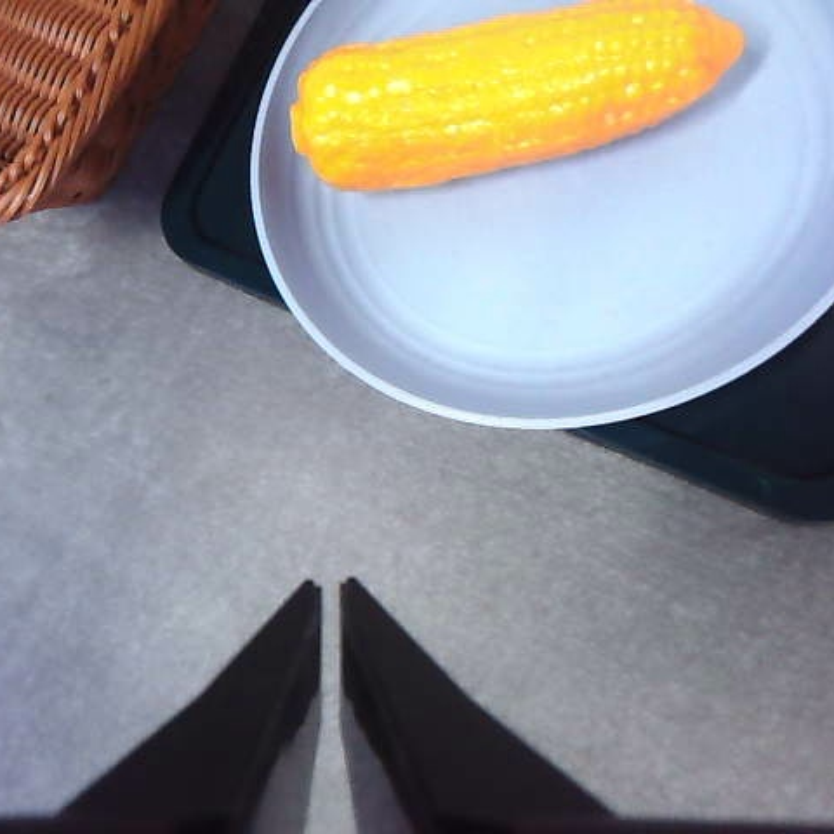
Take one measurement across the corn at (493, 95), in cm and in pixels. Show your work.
Real size: about 13.8 cm
Opposite edges: (293, 132), (742, 51)
Size in the image = sqrt((742 - 293)^2 + (132 - 51)^2) = 456 px
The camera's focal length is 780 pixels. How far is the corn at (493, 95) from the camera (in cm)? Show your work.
Depth = focal length * real size / size in the image = 780 * 13.8 / 456 = 23.6 cm
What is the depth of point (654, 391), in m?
0.22
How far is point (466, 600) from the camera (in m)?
0.25
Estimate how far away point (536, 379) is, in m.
0.25
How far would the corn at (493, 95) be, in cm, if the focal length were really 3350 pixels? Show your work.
Depth = focal length * real size / size in the image = 3350 * 13.8 / 456 = 101.4 cm
